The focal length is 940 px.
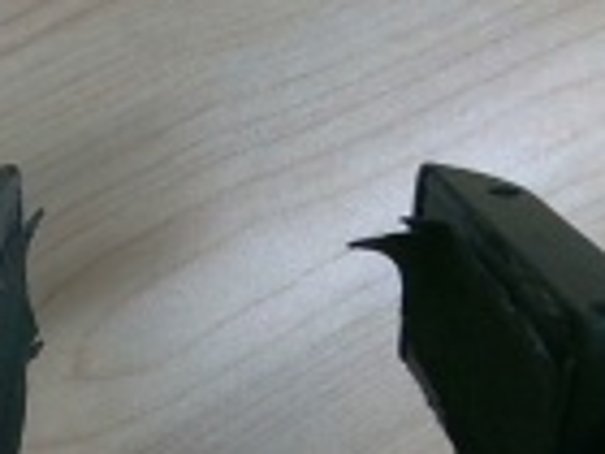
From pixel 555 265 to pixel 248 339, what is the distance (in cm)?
6.7

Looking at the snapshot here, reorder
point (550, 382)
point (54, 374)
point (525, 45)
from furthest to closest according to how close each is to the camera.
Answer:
point (525, 45)
point (54, 374)
point (550, 382)

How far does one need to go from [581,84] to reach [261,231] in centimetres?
6.0

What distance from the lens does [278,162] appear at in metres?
0.147

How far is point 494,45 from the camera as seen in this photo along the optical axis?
15.9 centimetres

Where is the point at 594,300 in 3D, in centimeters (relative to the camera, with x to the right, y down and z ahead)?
(2.4, 0.6, 8.4)

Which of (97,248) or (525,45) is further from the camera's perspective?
(525,45)

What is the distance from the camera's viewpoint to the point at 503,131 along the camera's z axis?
16.0cm

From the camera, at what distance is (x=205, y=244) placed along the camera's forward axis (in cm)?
14.4

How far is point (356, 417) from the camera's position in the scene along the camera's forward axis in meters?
0.155

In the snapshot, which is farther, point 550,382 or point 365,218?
point 365,218

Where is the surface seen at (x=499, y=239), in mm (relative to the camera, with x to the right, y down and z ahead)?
(19, 1, 97)

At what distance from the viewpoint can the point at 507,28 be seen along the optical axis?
15.9 cm

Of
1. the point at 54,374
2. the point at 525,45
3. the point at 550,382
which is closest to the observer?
the point at 550,382

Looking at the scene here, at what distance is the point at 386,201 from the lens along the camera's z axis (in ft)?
0.506

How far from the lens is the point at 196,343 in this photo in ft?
0.475

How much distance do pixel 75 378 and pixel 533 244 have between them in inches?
2.93

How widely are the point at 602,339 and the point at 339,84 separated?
3.07 inches

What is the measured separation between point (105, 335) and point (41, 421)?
1.6 cm

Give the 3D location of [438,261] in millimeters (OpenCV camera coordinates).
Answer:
(15, 4, 107)

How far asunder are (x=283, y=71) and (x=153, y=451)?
0.204 ft

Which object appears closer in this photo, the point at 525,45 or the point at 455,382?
the point at 455,382

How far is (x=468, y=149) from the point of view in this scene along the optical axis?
0.158 meters
